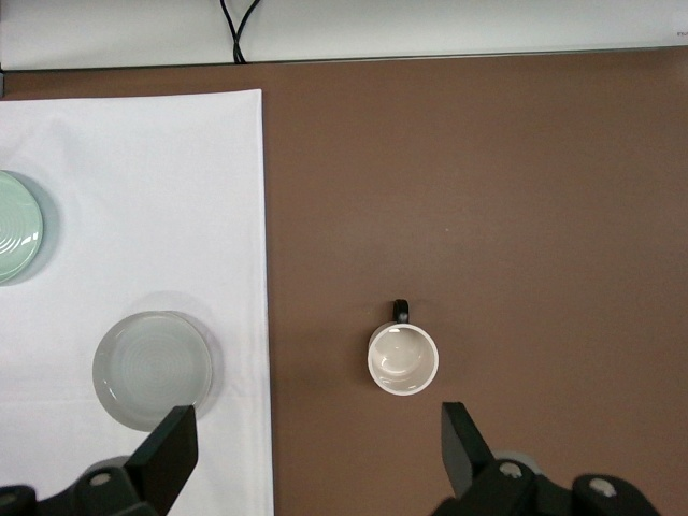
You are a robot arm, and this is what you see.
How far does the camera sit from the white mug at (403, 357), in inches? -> 25.0
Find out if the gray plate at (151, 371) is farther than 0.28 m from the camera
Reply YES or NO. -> YES
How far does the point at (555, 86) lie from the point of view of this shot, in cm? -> 65.1
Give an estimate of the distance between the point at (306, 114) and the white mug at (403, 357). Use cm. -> 41.0
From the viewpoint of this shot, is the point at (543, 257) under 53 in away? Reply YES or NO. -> YES
